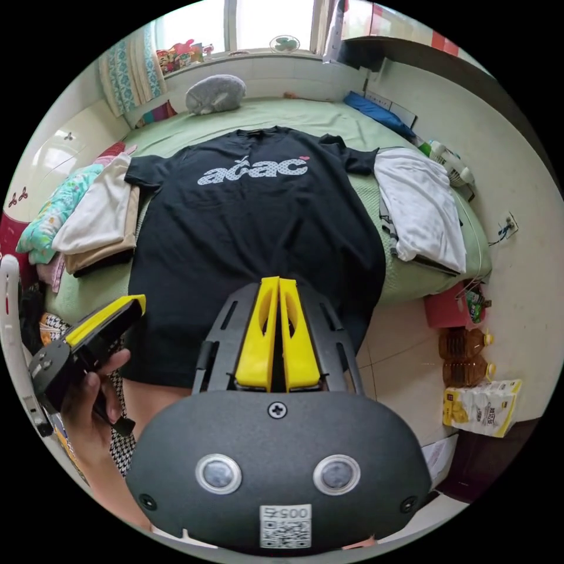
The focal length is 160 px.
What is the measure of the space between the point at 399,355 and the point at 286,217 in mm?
801

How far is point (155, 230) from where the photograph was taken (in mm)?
283

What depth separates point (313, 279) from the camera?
0.261m

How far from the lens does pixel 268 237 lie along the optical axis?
27.1cm

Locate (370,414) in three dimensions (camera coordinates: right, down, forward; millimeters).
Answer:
(30, 45, 41)

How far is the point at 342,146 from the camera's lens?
1.212ft

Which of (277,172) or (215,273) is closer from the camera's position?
(215,273)

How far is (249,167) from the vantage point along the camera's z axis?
33.8cm

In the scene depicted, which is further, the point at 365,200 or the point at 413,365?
the point at 413,365

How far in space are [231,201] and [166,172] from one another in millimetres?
290

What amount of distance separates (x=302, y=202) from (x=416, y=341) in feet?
2.845

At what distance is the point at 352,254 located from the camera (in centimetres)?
25.8

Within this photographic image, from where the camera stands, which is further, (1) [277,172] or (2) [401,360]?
(2) [401,360]

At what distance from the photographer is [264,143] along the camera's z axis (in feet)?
1.273

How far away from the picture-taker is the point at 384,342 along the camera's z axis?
25.47 inches

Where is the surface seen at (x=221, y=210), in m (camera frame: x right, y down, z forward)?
(-0.124, -0.147, 0.294)

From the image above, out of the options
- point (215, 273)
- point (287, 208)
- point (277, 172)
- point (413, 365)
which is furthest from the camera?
point (413, 365)

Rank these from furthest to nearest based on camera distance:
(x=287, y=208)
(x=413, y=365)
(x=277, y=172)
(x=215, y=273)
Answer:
(x=413, y=365)
(x=277, y=172)
(x=287, y=208)
(x=215, y=273)

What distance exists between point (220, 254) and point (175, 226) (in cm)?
13.9

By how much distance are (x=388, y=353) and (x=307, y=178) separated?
2.539 feet

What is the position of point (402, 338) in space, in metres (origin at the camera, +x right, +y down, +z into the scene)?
(0.589, 0.264, 0.652)

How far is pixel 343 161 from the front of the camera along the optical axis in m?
0.323

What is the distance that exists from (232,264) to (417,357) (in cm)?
94.6
